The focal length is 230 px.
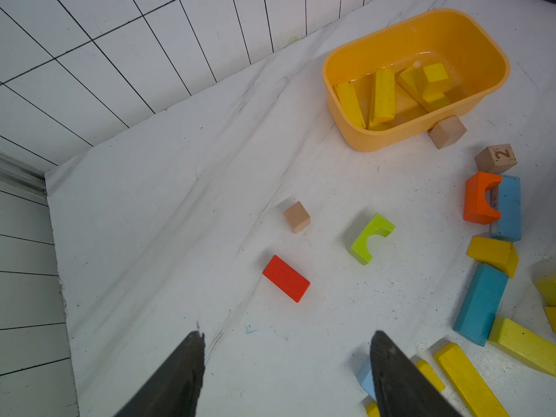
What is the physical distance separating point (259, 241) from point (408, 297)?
0.21 metres

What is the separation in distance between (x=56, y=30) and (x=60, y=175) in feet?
0.74

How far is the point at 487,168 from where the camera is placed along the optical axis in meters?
0.33

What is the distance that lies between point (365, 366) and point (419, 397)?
0.26m

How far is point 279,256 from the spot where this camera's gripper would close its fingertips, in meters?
0.25

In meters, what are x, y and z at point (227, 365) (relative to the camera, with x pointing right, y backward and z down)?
(-0.067, -0.307, 0.194)

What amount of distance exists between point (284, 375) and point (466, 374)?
0.21 metres

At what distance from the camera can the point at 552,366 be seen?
245mm

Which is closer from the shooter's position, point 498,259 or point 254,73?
point 498,259

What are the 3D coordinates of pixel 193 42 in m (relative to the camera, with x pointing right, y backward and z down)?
(-0.144, -0.400, -0.265)

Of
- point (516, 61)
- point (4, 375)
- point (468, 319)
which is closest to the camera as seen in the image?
point (468, 319)

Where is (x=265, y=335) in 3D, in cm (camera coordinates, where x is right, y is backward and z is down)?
(-1.6, -31.3, 16.0)

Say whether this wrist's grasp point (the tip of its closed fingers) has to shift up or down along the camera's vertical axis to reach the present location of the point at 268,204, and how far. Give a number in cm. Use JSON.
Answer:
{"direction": "up", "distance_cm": 5.6}

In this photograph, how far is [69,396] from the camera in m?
0.33

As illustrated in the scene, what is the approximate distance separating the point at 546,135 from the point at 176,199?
0.59 meters

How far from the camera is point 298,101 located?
1.375 feet

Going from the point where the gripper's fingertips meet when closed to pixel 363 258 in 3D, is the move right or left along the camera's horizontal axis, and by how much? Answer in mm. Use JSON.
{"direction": "right", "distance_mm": 110}

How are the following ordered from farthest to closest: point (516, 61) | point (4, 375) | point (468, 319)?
1. point (516, 61)
2. point (4, 375)
3. point (468, 319)

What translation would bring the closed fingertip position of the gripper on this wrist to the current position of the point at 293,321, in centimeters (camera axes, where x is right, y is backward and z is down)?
(1.9, -21.9, 9.2)

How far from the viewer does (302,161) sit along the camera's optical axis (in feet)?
1.26

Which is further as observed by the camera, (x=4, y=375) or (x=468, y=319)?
(x=4, y=375)

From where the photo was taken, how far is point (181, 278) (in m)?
0.35

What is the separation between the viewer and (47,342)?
1.162 ft

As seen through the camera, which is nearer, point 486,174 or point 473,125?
point 486,174

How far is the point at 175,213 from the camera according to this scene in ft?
1.25

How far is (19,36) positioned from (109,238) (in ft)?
0.89

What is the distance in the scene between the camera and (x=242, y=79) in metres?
0.45
